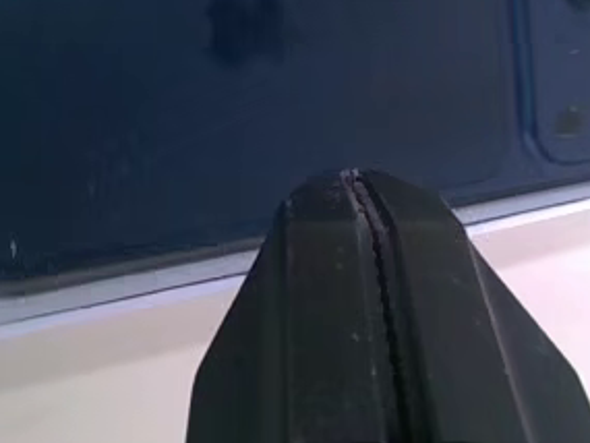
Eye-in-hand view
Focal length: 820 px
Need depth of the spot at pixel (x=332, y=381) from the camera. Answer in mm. 62 mm from the camera.
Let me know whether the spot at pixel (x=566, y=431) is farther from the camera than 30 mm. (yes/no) Yes.
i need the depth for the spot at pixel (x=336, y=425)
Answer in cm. Its depth is about 6.0 cm.
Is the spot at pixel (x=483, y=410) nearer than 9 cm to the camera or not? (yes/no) Yes.
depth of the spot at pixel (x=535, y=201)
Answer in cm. Somewhere near 18.9 cm.
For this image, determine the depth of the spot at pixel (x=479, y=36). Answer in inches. The camera is 6.8 in from the spot at pixel (x=479, y=36).
